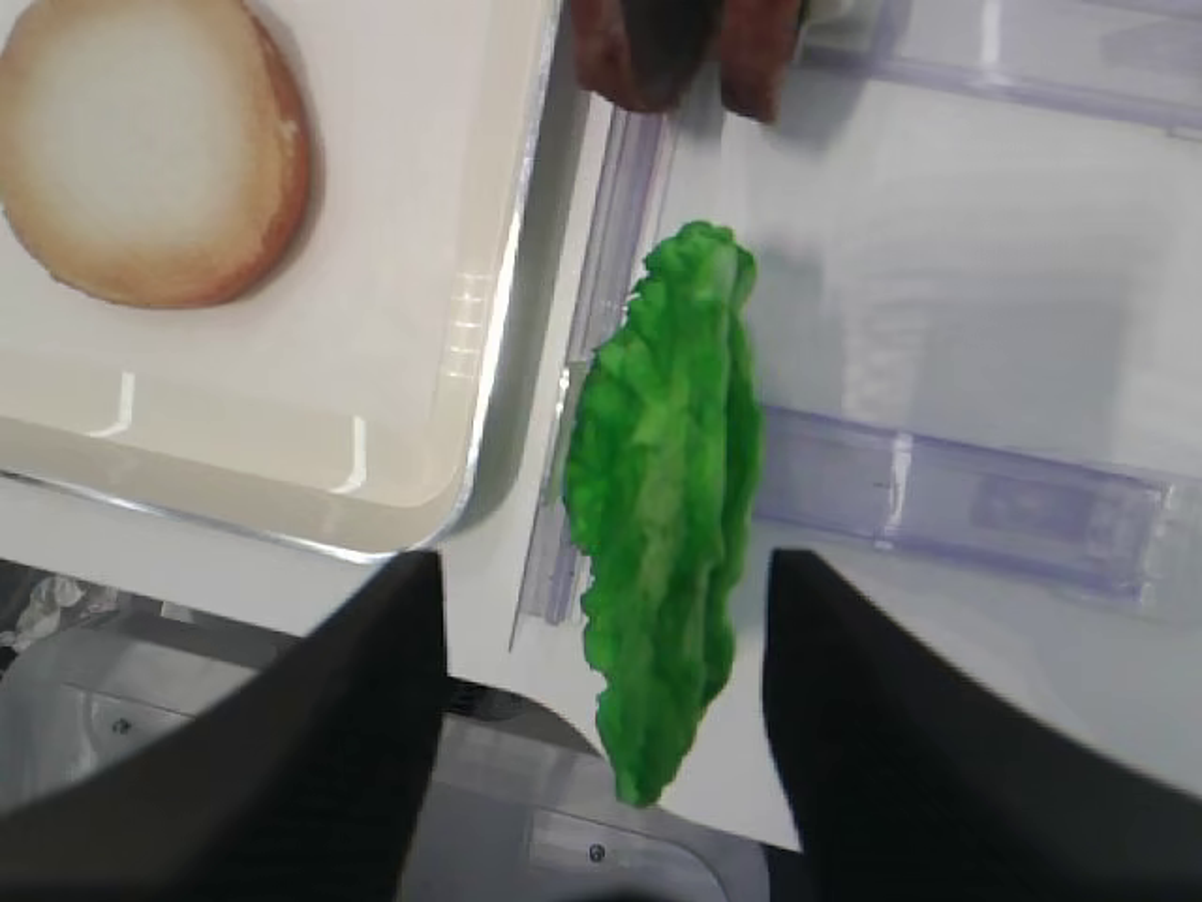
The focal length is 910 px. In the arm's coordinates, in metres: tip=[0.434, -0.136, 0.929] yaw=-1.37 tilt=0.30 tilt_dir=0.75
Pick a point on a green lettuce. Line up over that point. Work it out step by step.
Green lettuce: at (662, 489)
Spot straight below the gripper: (650, 510)
Error right in the image ≈ 0.002 m
Error up in the image ≈ 0.004 m
Image right, in the arm's axes = (cos(yaw), sin(yaw)) = (cos(-1.37), sin(-1.37)) = (0.199, -0.980)
Image up, in the arm's axes = (-sin(yaw), cos(yaw)) = (0.980, 0.199)
Move = error right * image right + error up * image up = 0.002 * (0.199, -0.980) + 0.004 * (0.980, 0.199) = (0.004, -0.001) m
Goal = tip + move = (0.434, -0.136) + (0.004, -0.001) = (0.438, -0.137) m
Length of the move = sqrt(0.004^2 + (-0.001)^2) = 0.004 m
Already lined up (within 0.02 m)? 0.004 < 0.02, so yes
